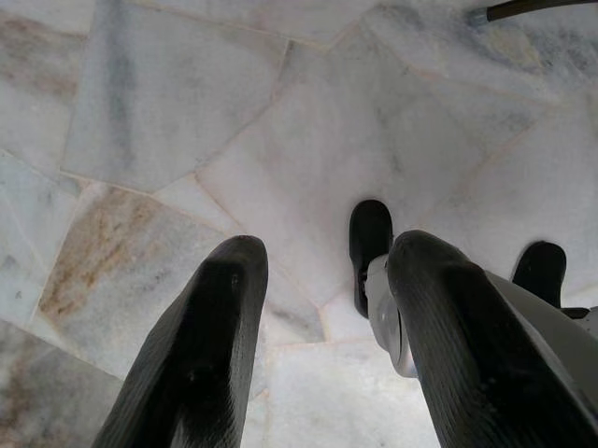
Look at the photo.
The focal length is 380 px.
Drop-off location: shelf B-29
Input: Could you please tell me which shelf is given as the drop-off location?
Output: The drop-off location is shelf B-29.
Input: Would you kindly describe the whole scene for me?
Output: The camera looks down at a floor of irregular, pale marble-like pieces with grey and brown veining. Two dark gripper fingers reach in from the bottom edge, and behind the right one are pale grey parts with black, rounded ends. A dark, thin, curved item enters at the top right.
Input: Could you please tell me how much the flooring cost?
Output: I'm sorry, but the photo can't show how much the flooring cost.
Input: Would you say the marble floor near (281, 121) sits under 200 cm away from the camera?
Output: Yes
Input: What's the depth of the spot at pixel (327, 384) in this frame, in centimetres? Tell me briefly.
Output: 67.7 cm from the camera.
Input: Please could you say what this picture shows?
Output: It shows two black gripper fingers above a pale, veined stone floor, with some grey parts with black rounded ends at the lower right.
